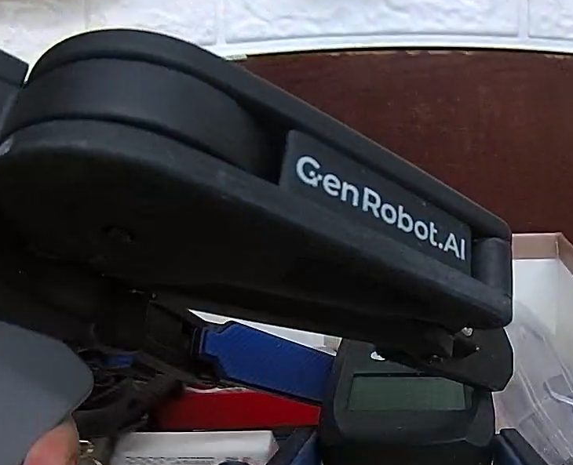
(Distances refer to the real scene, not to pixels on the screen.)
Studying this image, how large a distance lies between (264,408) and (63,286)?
0.623 feet

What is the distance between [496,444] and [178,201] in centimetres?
8.3

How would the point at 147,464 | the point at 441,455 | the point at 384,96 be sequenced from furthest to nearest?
the point at 384,96
the point at 147,464
the point at 441,455

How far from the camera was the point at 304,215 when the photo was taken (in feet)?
0.251

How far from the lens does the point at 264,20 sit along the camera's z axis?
369 millimetres

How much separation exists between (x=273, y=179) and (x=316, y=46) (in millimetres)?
311

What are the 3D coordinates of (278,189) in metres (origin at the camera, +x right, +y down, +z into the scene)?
(-0.001, -0.006, 0.076)

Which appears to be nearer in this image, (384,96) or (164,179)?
(164,179)

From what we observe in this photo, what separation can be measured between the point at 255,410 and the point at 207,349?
10.6 cm

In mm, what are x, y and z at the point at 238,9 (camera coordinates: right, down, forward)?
(-37, -147, 370)

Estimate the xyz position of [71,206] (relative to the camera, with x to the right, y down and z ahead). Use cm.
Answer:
(-2.9, -0.4, 7.4)

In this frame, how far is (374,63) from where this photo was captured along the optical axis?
0.331 m

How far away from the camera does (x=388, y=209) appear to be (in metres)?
0.086

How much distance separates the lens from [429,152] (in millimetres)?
335

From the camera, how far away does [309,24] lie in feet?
1.199

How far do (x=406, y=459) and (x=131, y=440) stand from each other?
13.6 centimetres

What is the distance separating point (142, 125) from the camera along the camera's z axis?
2.77 inches

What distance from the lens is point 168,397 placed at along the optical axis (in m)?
0.253

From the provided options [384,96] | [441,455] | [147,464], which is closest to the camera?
[441,455]

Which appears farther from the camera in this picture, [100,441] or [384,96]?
[384,96]

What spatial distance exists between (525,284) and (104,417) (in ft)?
0.807

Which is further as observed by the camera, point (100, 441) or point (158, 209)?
point (100, 441)

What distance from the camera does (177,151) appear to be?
0.231 feet
